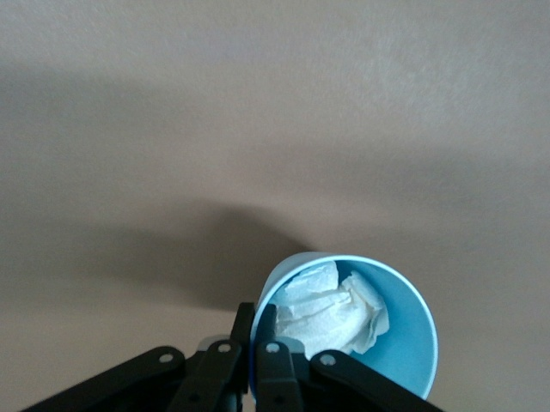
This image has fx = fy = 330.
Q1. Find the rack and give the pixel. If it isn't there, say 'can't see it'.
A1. can't see it

Q2. The paper-filled blue cup located at (391, 343) is how far from the spot at (14, 241)? If it isn't there, say 'can't see it'.
A2. 221 mm.

Q3. Give the depth of the spot at (524, 245) relative to the camera.
A3. 233 mm.

